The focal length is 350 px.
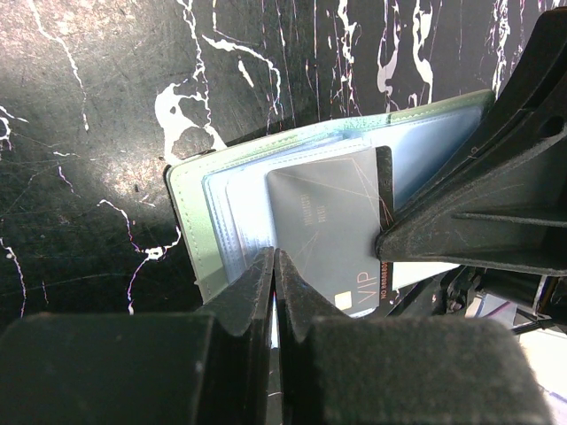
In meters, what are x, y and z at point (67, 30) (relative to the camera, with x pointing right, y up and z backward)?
(-0.058, 0.052, -0.096)

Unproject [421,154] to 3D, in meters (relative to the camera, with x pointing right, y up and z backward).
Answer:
(0.065, 0.027, -0.155)

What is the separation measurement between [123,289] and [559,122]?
16.8 cm

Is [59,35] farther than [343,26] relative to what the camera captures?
No

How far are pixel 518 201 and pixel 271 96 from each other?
11.4cm

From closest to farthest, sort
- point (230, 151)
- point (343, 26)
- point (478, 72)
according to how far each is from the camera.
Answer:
point (230, 151) < point (343, 26) < point (478, 72)

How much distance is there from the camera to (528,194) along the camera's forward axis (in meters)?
0.14

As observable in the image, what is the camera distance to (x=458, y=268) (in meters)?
0.36

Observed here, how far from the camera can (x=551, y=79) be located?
0.438ft

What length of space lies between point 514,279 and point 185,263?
37.0cm

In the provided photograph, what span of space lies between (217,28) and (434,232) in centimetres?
12.2

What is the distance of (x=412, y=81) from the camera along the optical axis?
21.8 cm

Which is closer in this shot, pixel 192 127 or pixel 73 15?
pixel 73 15

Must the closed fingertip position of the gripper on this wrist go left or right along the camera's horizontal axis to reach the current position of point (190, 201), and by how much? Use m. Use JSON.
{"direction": "left", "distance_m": 0.031}

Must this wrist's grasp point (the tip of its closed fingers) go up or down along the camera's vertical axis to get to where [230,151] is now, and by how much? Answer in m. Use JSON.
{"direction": "up", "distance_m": 0.043}

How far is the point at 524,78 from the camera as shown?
143 millimetres

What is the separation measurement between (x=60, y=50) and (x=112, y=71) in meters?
0.01

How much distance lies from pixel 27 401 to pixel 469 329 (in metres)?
0.04

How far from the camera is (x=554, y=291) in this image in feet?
1.11

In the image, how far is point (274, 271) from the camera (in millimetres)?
119

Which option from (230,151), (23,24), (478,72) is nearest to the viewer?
(23,24)

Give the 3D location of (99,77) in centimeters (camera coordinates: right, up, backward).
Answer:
(-5.3, 4.2, -10.3)

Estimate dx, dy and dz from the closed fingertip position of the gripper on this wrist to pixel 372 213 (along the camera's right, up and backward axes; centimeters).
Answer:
(4.4, 1.9, -0.6)

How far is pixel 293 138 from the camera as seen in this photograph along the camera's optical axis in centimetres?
14.8

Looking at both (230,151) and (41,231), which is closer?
(41,231)

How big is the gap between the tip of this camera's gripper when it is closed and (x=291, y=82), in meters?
0.08

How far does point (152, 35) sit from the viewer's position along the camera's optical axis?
11.1 cm
